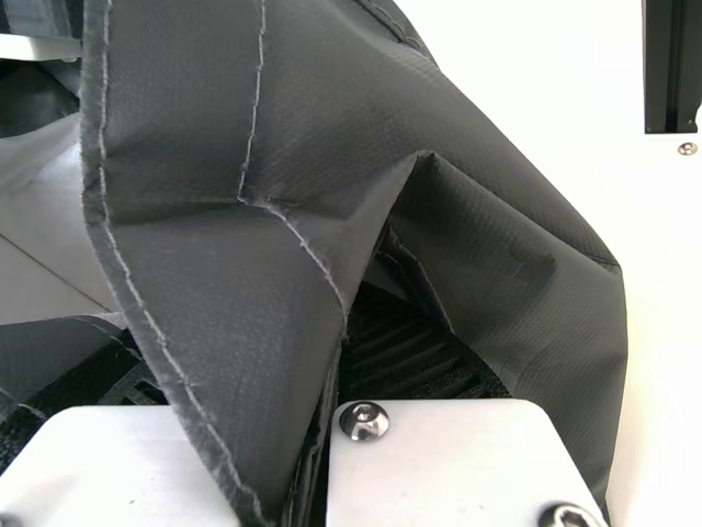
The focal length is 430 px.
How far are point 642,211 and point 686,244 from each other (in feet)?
0.151

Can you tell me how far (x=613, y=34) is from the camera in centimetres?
34.6

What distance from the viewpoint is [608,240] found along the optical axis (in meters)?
0.382

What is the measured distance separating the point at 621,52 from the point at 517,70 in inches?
3.50

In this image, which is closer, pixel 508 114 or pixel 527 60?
pixel 527 60

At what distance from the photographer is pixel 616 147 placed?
42.1 centimetres

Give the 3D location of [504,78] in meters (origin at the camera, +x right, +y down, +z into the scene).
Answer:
(0.153, -0.185, 0.431)

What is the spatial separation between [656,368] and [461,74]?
0.326m

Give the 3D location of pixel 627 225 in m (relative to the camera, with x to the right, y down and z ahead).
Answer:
(0.245, -0.033, 0.379)

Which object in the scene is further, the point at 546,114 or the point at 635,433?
the point at 546,114

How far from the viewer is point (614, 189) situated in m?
0.401

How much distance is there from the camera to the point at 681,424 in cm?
29.7

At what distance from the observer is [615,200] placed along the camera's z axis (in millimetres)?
396

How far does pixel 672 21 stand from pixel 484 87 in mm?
167

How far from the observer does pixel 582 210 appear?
40.8cm

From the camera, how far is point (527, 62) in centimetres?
40.3

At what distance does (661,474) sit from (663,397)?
0.170ft

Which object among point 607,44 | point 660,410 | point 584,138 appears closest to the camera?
point 660,410

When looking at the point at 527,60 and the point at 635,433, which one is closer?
the point at 635,433

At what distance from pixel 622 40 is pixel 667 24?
1.20 inches

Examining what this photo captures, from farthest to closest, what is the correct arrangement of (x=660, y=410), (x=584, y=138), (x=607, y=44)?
1. (x=584, y=138)
2. (x=607, y=44)
3. (x=660, y=410)

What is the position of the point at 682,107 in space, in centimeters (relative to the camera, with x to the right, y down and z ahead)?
(28.9, -13.6, 37.2)

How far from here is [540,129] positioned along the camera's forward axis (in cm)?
46.8
